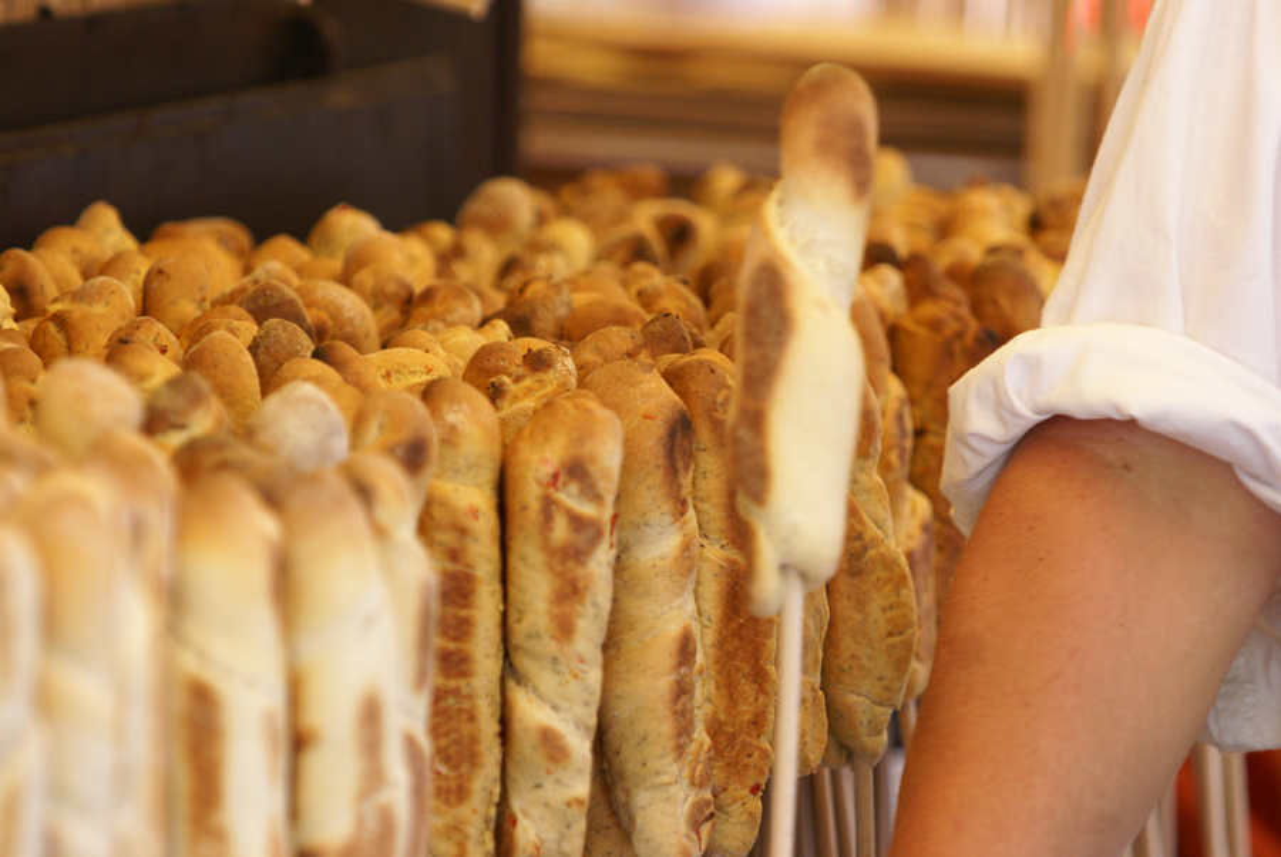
Input: Compute the depth difference, the wooden skewer located at x=883, y=806 minus the point at x=750, y=328.
Options: 36.4 cm | 23.8 cm
Output: 23.8 cm
Input: How far into the scene is the point at x=1166, y=490, counting from the camera?
Options: 651.5 cm | 136.3 cm | 62.3 cm | 298.0 cm
Output: 62.3 cm
Input: How far off is the wooden skewer located at x=883, y=806 from the point at x=1166, y=490?
Options: 22.6 cm | 5.8 cm | 3.0 cm | 11.5 cm
Output: 22.6 cm
